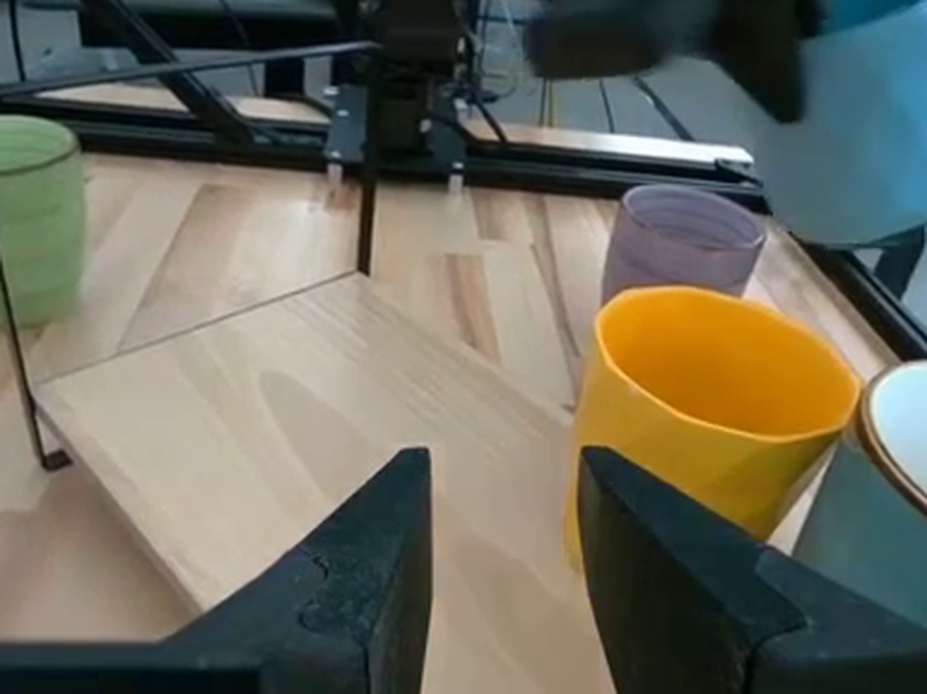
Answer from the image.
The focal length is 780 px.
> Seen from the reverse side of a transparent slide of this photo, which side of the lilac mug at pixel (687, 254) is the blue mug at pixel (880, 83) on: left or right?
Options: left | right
left
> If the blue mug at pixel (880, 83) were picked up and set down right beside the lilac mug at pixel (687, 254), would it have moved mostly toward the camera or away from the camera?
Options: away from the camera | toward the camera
away from the camera
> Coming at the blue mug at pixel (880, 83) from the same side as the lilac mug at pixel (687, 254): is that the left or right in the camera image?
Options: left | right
left
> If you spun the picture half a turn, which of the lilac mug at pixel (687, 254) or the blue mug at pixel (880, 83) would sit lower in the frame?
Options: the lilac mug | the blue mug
the blue mug
